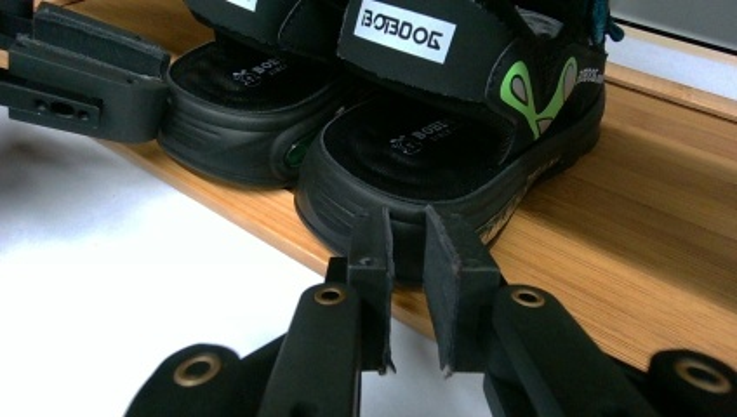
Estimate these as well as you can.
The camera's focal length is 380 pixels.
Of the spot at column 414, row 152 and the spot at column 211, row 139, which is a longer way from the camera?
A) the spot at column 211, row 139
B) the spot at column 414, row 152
A
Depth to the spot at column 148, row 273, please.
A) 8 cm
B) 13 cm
B
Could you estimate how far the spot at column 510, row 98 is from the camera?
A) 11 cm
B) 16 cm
A
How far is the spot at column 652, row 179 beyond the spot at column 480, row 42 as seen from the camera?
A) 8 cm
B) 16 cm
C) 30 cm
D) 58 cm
A
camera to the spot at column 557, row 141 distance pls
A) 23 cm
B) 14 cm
B
